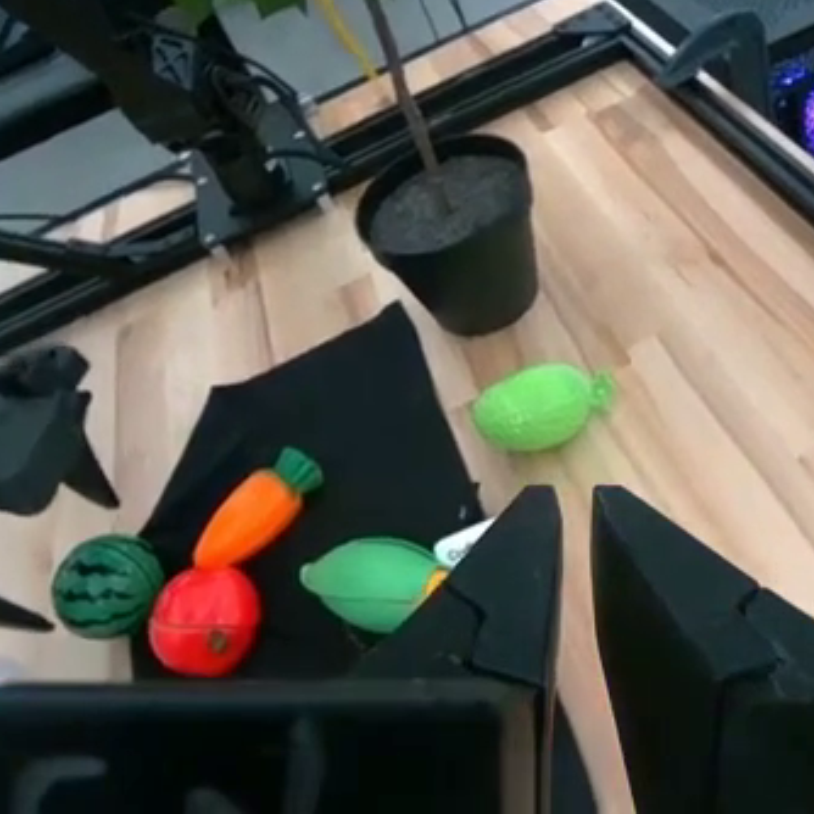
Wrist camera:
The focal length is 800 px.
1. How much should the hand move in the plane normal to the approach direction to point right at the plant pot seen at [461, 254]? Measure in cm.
3.8 cm left, 4.3 cm down
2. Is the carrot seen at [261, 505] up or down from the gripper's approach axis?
Down
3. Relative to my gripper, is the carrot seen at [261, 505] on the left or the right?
Left
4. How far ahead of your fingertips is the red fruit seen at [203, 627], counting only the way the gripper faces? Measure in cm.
25.3 cm
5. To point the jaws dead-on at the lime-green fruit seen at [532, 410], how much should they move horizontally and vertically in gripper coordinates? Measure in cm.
0.5 cm right, 12.0 cm down
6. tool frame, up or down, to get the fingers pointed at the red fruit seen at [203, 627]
Down
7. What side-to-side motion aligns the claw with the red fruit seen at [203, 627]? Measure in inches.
6.7 in left
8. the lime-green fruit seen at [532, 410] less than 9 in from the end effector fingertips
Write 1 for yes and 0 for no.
0
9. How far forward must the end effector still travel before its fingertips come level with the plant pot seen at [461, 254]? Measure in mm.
389 mm
